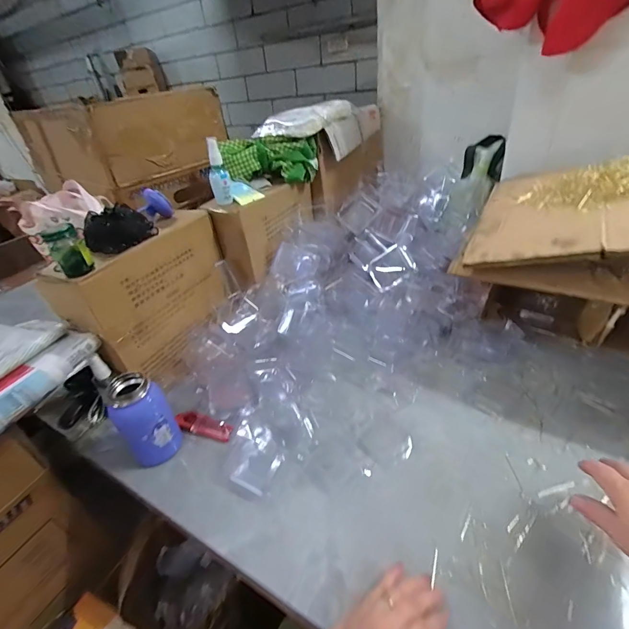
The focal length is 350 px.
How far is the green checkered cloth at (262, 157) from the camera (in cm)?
78.2
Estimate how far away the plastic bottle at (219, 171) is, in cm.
68.2
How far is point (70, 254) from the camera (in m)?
0.475
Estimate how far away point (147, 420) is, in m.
0.492
